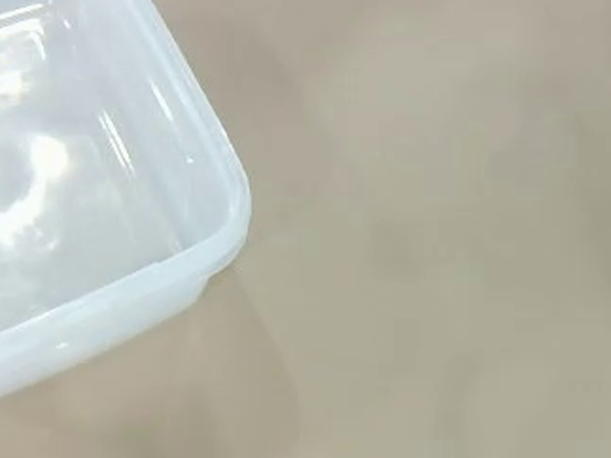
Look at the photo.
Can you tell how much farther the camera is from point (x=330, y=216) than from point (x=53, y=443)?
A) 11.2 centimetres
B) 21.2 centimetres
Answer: A)
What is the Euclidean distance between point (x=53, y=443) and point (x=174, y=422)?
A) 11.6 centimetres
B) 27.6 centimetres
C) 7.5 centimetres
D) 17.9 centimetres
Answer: C)
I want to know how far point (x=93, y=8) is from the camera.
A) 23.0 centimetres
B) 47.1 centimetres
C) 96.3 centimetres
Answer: B)
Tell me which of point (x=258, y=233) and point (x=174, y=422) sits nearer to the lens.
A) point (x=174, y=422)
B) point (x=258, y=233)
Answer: A)
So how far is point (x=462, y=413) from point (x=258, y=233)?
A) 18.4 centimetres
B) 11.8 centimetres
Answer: A)
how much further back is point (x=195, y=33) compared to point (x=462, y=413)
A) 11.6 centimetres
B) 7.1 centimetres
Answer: A)
